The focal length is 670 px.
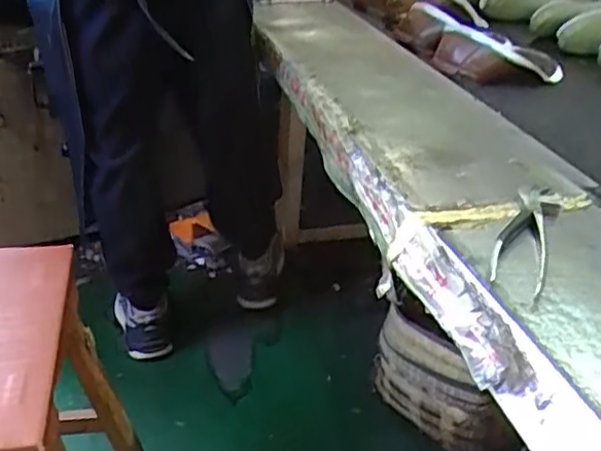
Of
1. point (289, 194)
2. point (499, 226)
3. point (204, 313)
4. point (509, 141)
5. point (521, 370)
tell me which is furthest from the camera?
point (289, 194)

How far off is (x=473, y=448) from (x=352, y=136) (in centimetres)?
71.6

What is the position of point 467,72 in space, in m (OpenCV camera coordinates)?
(0.286, -0.262, 1.167)

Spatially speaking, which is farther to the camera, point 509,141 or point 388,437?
point 388,437

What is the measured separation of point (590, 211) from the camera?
27.53 inches

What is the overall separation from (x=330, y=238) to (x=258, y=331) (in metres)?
0.344

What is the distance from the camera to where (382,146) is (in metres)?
0.824

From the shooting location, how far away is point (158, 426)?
1306 millimetres

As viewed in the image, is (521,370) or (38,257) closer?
(521,370)

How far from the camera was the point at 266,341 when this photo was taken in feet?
4.932

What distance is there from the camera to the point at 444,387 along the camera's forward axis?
49.06 inches

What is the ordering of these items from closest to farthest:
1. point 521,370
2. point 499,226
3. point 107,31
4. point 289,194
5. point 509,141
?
point 521,370 < point 499,226 < point 509,141 < point 107,31 < point 289,194

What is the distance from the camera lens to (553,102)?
113.6cm

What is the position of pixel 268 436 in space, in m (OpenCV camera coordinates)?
(-0.064, 0.411, 1.307)

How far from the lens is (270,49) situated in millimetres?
1203

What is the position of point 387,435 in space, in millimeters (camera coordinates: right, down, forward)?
(173, 417, 1346)

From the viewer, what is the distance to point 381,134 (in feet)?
2.792

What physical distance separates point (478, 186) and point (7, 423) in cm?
55.1

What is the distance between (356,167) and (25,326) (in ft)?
1.422

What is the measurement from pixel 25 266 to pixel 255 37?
582 millimetres

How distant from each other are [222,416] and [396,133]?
750 millimetres

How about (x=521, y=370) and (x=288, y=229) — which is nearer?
(x=521, y=370)

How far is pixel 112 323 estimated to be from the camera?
1522mm
